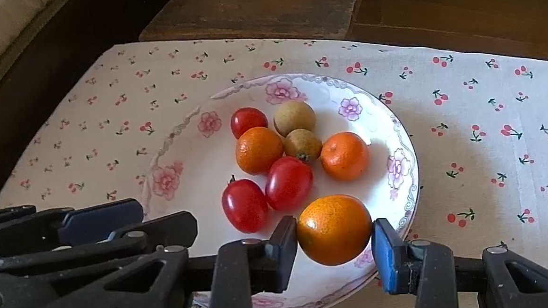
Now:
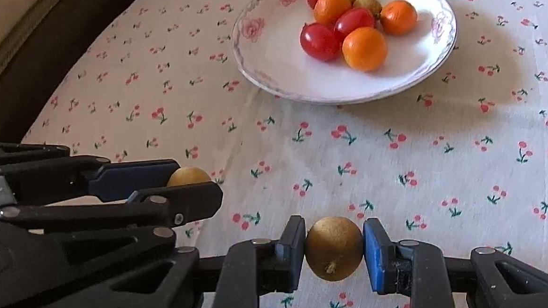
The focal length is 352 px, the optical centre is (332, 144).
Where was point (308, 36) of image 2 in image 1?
[230, 202]
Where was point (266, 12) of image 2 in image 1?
[184, 152]
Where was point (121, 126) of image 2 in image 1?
hidden
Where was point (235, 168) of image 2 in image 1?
out of view
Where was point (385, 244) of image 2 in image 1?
on the gripper
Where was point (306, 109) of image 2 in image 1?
hidden
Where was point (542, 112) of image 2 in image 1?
hidden
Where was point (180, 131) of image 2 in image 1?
hidden
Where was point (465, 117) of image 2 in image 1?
hidden
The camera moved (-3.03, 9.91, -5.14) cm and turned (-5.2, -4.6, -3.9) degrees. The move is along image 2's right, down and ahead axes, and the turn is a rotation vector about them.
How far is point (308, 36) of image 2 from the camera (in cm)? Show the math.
Match in image 1: (230, 202)
Lens distortion: small
Corrected for the turn = (230, 202) rotated by (5.2, 4.6, 3.9) degrees = (258, 163)
Disparity in y = 163 - 36 = 127 px
Pixels from centre = 163 - 144 = 19 px
Depth = (focal length × move down - pixels from centre × move ahead) / disparity = (352 × 9.91 - 19 × (-5.14)) / 127 = (3488.32 - (-97.66)) / 127 = 3585.98 / 127 = 28.2 cm
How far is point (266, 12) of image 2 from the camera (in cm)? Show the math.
Match in image 1: (184, 152)
Lens distortion: too large to triangulate
Depth by eye ≈ 31.0 cm
